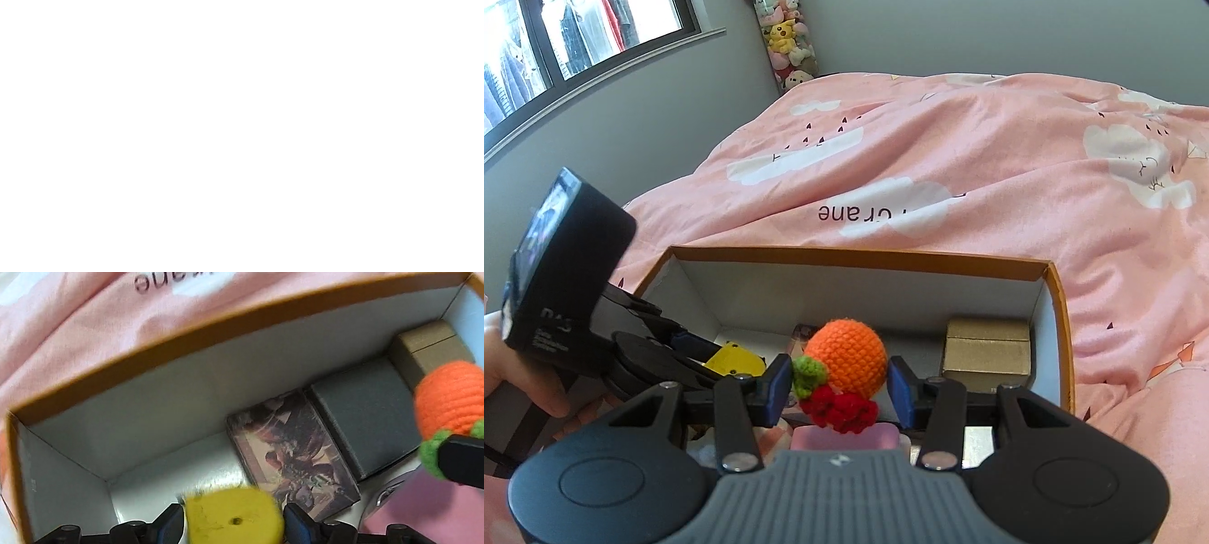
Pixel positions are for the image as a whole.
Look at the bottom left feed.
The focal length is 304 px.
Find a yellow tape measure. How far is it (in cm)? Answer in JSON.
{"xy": [232, 534], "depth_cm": 13.3}
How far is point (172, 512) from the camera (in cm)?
13.1
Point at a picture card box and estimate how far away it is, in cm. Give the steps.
Position in the image: (289, 447)
Opposite edges: (261, 403), (323, 518)
Size in pixels = sqrt((323 - 261)^2 + (518 - 403)^2) = 131 px
Physical size ≈ 8.4 cm
Distance from the camera = focal length * physical size / size in pixels = 304 * 8.4 / 131 = 19.5 cm
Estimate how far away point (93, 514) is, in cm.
15.8
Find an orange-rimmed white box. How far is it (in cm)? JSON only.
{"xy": [192, 329], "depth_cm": 11.3}
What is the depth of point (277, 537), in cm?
13.2
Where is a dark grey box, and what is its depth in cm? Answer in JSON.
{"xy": [362, 414], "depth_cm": 18.6}
